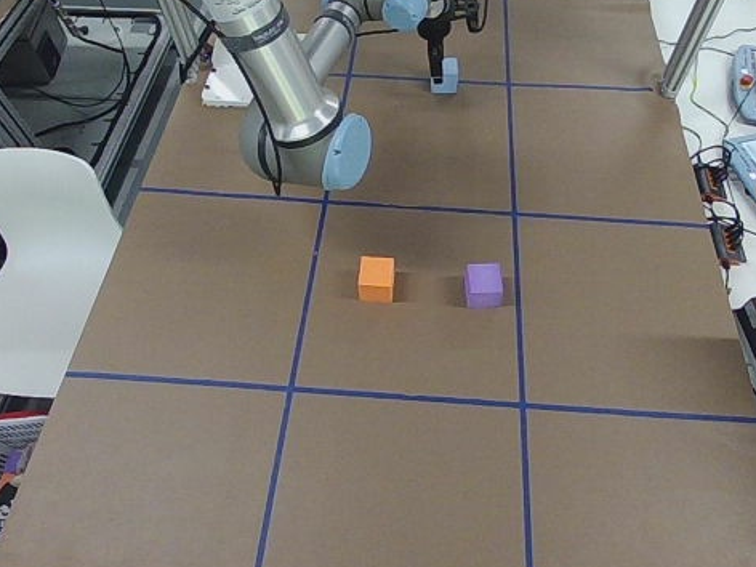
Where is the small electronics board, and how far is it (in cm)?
(724, 221), 130.0 cm
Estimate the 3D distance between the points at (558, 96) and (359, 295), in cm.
72.0
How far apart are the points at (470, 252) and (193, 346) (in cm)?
54.9
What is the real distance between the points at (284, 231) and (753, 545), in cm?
95.1
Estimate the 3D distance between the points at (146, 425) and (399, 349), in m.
0.440
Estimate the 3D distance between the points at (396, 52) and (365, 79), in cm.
12.8
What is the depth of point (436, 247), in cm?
118.5
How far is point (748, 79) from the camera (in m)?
1.568
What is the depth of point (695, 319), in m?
1.094
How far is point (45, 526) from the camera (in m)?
0.896
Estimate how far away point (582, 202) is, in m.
1.253
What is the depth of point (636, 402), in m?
1.007
